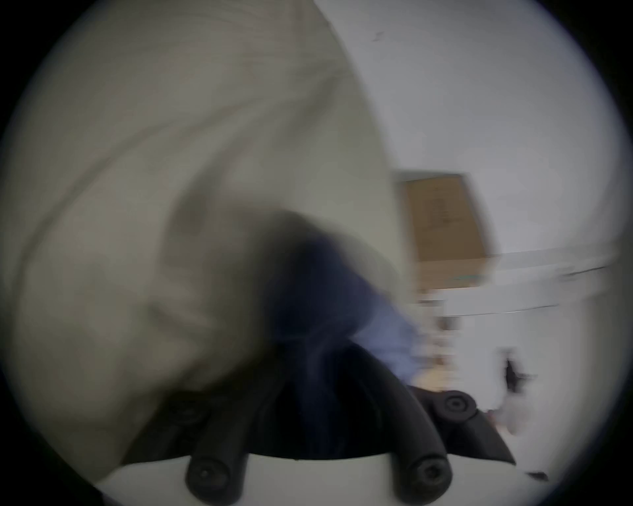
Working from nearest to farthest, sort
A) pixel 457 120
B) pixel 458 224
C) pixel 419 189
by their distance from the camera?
pixel 457 120, pixel 458 224, pixel 419 189

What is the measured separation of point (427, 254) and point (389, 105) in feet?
2.61

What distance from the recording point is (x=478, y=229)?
786mm

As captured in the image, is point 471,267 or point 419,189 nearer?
point 471,267

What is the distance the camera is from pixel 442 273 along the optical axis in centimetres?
90.4

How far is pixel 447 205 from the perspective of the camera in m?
0.94

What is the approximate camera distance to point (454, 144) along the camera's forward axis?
0.77 meters

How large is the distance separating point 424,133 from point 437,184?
390 mm

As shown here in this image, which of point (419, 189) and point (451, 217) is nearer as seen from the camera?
point (451, 217)

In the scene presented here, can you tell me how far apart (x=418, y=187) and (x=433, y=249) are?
1.544ft

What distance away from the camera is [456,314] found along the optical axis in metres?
2.46

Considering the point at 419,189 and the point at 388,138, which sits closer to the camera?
the point at 388,138

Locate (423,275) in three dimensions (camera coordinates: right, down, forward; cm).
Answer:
(61.5, 12.3, 96.5)

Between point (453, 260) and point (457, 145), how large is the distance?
0.67 m

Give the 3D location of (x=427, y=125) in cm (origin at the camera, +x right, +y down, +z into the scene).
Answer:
(58.5, -67.8, 72.4)

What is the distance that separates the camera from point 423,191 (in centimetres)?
106.4

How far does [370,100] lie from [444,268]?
3.092 feet

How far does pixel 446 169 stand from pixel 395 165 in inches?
13.93

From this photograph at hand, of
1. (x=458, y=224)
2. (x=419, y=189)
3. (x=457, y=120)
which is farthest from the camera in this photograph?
(x=419, y=189)

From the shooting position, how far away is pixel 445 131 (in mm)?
716

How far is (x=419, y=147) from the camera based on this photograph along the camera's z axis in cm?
86.4

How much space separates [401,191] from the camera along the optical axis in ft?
3.76

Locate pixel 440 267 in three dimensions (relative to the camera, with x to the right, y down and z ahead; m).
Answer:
(0.647, 0.069, 0.847)
